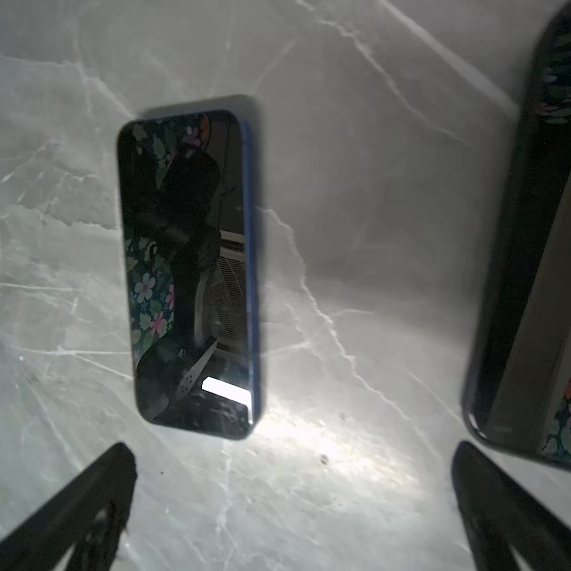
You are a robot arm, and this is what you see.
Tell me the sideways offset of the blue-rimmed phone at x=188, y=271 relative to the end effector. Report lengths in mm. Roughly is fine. 47 millimeters left.
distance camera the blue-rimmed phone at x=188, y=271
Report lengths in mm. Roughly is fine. 155 millimeters.
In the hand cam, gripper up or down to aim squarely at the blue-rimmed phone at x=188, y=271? Up.
